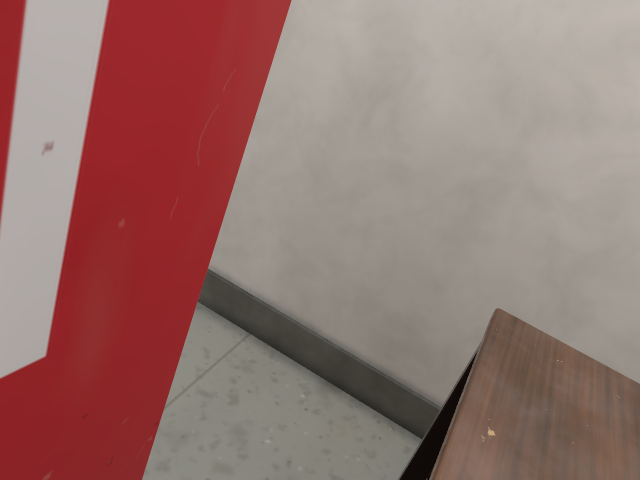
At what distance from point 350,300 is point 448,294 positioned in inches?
9.10

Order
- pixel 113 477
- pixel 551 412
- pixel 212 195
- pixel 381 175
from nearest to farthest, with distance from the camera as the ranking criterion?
1. pixel 212 195
2. pixel 113 477
3. pixel 551 412
4. pixel 381 175

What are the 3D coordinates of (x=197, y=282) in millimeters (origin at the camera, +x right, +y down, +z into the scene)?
(-71, 25, 349)

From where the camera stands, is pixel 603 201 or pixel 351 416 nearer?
pixel 603 201

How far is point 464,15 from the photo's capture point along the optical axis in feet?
3.627

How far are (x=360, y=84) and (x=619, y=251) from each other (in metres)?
0.595

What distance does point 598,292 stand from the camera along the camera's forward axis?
3.802 feet

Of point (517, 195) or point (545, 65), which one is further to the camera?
point (517, 195)

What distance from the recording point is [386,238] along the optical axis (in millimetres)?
1306

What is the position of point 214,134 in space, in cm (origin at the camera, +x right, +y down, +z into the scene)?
(-5.0, -5.0, 28.5)

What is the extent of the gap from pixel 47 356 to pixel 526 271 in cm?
108.1

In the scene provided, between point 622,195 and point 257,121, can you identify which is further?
point 257,121

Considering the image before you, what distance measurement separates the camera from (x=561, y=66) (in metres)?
1.066

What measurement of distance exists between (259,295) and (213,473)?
473mm

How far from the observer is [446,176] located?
1.211 meters

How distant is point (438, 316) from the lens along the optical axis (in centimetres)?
131.2

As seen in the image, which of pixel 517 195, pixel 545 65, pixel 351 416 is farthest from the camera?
pixel 351 416

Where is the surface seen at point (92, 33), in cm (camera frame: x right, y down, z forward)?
(-7.4, -6.7, 19.5)

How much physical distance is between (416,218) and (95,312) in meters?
1.036

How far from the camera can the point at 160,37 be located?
0.728ft

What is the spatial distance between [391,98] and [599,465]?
0.838 m

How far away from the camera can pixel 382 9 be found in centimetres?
116.2

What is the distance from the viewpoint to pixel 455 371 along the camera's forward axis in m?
1.336
